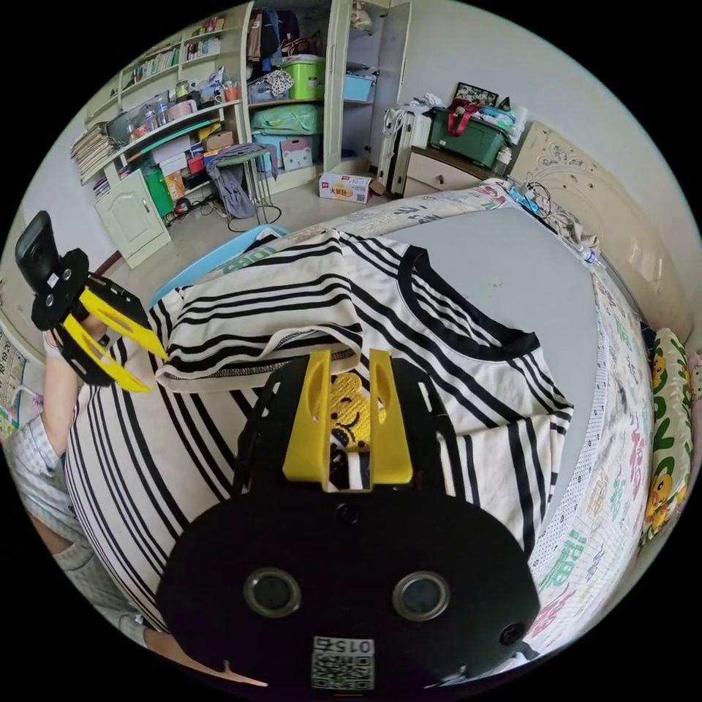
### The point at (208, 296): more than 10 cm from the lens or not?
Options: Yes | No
Yes

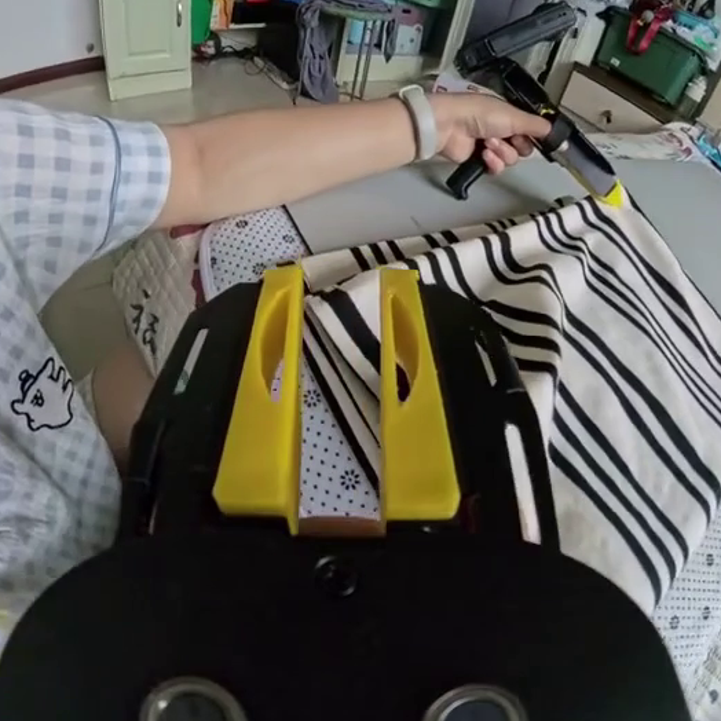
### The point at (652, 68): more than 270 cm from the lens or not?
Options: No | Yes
No

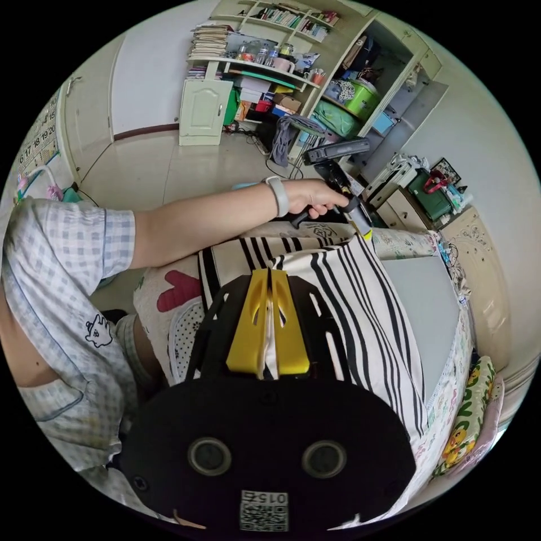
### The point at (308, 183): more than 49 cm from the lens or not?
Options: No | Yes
No

